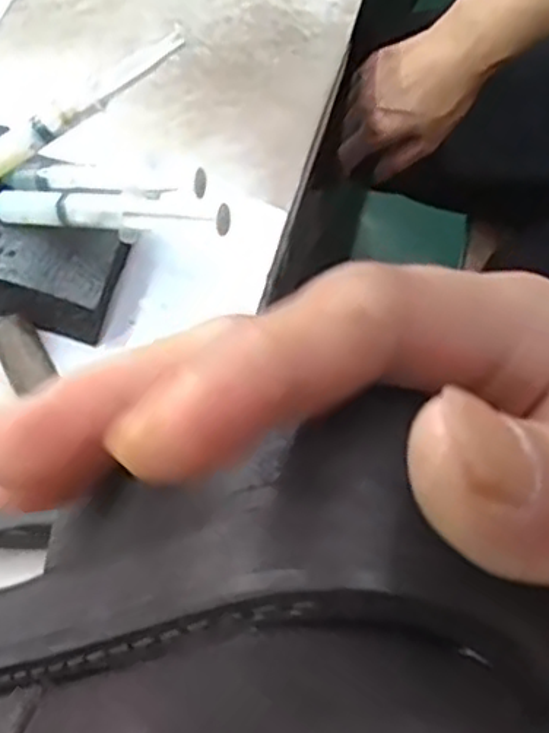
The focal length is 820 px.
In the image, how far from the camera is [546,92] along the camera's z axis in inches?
29.36

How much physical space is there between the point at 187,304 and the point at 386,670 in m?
0.351

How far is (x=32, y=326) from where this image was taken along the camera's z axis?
16.72 inches

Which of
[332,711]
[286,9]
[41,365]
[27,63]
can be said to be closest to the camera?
[332,711]

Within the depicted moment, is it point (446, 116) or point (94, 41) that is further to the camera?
point (446, 116)

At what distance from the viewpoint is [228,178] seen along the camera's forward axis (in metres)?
0.523

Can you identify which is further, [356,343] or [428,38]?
[428,38]

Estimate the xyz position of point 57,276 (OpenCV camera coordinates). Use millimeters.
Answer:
(-111, -46, 416)

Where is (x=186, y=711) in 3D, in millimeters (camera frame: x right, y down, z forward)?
(-13, 52, 122)

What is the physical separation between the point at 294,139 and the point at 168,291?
15.6 cm

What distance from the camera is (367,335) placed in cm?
12.8

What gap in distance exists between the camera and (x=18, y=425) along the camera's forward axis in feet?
0.428

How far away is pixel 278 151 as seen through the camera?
1.775 feet

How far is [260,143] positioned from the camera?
0.544 metres

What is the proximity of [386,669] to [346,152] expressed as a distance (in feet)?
2.126

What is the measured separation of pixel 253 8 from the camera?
634mm

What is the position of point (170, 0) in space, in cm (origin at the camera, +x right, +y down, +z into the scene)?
(-8.0, -27.9, 63.3)

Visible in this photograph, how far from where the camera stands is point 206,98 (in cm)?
56.7

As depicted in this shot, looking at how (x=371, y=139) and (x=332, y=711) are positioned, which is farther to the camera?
(x=371, y=139)

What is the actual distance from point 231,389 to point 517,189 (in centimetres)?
73.5

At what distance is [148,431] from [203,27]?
567 mm

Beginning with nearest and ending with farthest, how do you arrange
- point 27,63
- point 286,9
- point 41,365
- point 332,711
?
1. point 332,711
2. point 41,365
3. point 27,63
4. point 286,9

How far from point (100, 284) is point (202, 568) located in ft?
1.007
